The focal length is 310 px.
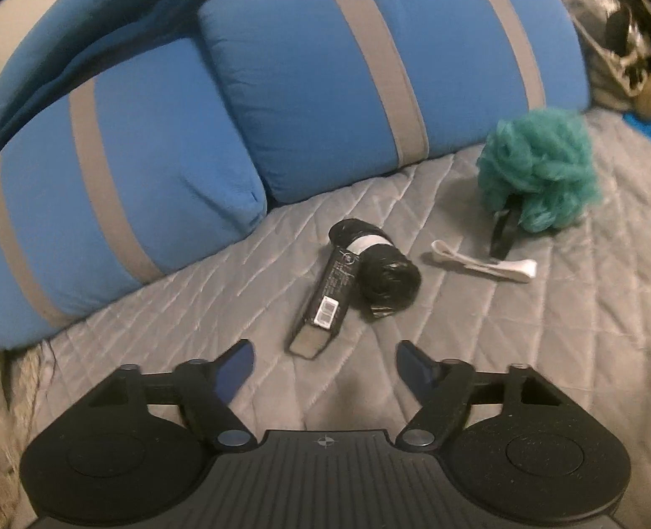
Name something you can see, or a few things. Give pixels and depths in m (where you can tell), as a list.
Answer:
- slim black box (326, 303): 0.198 m
- teal mesh bath puff (540, 171)
- white strap (483, 267): 0.227 m

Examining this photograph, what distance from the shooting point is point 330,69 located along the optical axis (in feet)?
1.029

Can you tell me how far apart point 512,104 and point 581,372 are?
0.367 m

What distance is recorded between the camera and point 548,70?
30.9 centimetres

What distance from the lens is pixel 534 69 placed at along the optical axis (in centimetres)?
30.9

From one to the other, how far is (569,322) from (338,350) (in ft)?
0.572

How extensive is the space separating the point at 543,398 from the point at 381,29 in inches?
15.48

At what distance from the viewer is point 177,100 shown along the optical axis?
32.0cm

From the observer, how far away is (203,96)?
333 millimetres

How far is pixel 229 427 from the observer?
6.4cm

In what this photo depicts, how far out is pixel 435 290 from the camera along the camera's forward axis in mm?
238

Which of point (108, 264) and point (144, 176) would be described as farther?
point (108, 264)

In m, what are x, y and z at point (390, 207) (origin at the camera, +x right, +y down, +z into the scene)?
(0.072, -0.064, 0.340)

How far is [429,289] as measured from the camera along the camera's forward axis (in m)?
0.242

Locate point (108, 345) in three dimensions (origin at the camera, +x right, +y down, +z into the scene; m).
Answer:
(-0.292, 0.106, 0.334)

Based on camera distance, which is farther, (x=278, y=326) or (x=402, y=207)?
(x=402, y=207)

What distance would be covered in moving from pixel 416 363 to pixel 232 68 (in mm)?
372

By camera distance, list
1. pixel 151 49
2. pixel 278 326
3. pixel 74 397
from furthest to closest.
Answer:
pixel 151 49 > pixel 74 397 > pixel 278 326
